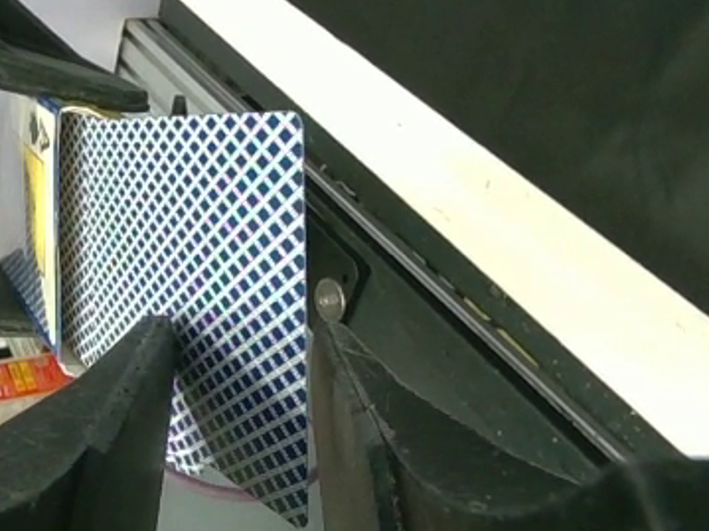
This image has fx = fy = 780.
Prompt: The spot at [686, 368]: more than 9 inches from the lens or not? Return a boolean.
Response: true

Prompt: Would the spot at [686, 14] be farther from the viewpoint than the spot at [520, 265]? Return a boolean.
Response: false

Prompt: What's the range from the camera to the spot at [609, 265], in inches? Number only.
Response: 14.7

